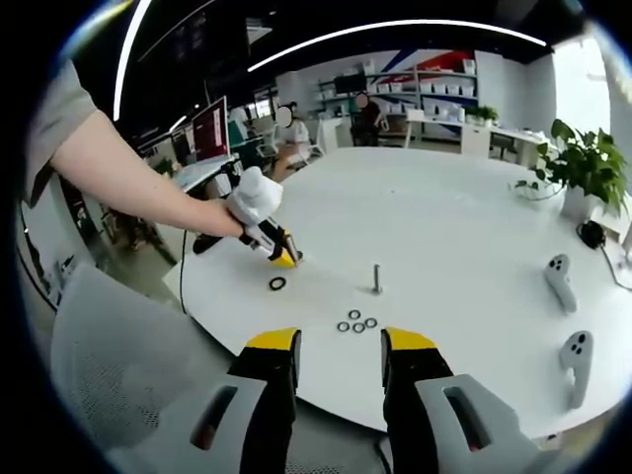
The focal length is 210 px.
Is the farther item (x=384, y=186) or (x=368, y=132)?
(x=368, y=132)

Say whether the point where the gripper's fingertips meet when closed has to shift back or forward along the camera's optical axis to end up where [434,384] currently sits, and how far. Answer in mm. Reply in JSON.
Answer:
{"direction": "back", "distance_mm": 74}

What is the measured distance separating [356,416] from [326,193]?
63.1cm

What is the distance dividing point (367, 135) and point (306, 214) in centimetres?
392.7

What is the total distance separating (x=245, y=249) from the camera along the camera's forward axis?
1.641 ft

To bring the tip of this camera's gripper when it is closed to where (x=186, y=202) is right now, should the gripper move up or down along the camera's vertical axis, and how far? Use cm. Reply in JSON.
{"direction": "up", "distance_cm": 10.7}

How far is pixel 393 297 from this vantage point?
32.0 centimetres

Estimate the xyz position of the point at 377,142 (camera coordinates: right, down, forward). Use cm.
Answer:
(93.3, -198.4, 396.7)

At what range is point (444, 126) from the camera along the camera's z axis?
4106 mm

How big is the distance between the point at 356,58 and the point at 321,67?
1.05 m

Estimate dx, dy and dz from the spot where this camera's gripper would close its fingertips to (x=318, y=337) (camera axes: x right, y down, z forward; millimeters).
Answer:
(-33, 91, 156)

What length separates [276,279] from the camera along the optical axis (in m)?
0.40

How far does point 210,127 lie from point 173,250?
1.56 metres

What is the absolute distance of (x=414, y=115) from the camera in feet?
7.51

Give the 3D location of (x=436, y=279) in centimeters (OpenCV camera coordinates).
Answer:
(18.2, 7.4, 33.0)

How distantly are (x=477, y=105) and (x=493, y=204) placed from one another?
4952 millimetres

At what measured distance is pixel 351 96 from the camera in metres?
3.92

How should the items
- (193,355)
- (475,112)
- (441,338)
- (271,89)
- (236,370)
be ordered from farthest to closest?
(271,89)
(475,112)
(193,355)
(441,338)
(236,370)

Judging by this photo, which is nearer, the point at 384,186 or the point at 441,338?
the point at 441,338

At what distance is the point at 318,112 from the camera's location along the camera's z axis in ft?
17.14

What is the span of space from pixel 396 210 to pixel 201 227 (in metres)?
0.45

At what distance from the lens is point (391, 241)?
436mm

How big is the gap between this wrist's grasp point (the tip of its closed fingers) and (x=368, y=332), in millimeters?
176

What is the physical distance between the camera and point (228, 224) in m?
0.30

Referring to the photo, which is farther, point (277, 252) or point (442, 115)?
point (442, 115)

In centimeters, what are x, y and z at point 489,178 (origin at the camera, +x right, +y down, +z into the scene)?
(62.4, -23.9, 63.8)

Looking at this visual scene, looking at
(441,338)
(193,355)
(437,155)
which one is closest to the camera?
(441,338)
